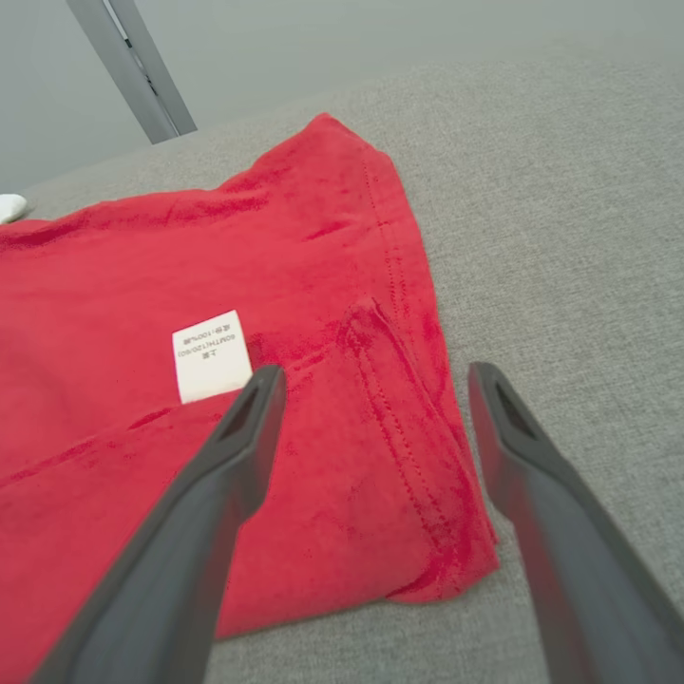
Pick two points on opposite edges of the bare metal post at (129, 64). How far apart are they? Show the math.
Physical size ≈ 7.4 cm
Edges: (111, 76), (157, 48)
Size in the image = √((157 - 111)² + (76 - 48)²) = 54 px
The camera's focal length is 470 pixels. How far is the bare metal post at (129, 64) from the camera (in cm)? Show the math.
Distance = focal length × physical size / size in the image = 470 × 7.4 / 54 = 64.4 cm
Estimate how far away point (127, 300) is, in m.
0.231
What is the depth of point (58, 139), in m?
0.667
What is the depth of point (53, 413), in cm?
19.6
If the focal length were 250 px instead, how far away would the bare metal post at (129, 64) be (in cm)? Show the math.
Distance = focal length × physical size / size in the image = 250 × 7.4 / 54 = 34.3 cm
